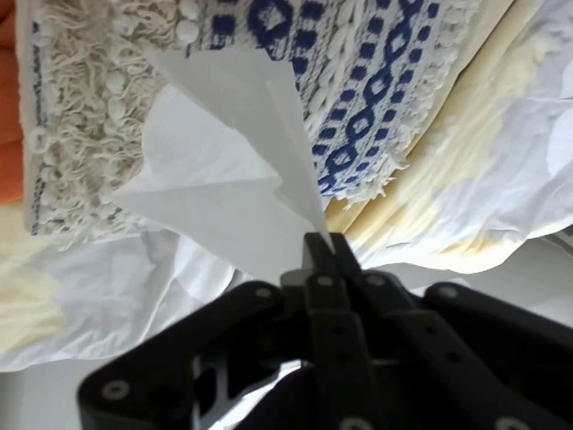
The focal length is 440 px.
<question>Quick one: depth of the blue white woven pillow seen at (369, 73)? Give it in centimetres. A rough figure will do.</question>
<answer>41 centimeters</answer>
